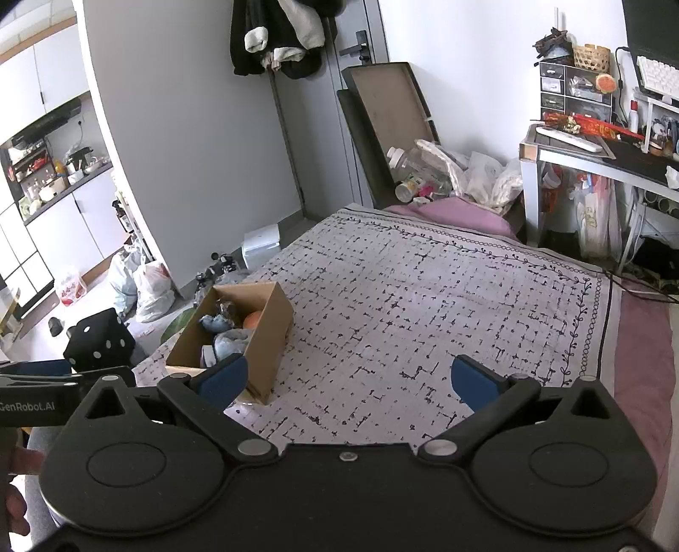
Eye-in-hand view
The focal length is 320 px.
Query: Point [369, 154] — depth? Tell me briefly.
Result: 91.6 centimeters.
Query: So how far away from us is point [114, 403] in this picture? Tell me briefly.
Result: 6.7 centimeters.
Query: i need the depth for point [112, 397]
Tell me briefly.
Result: About 6.7 centimeters from the camera.
Query: How much distance separates the camera from point [278, 261]? Tell me briefly.
Result: That's 75.4 centimeters.
Query: How far does the camera sit from point [492, 477]? Tell me briefly.
Result: Somewhere near 4.5 centimeters.
Query: Where along the depth axis is point [329, 159], counting from the camera? Tell me briefly.
Result: 157.9 centimeters, roughly.
Query: I'd like the distance from the camera to point [306, 264]. Tell me briefly.
Result: 72.6 centimeters or so.
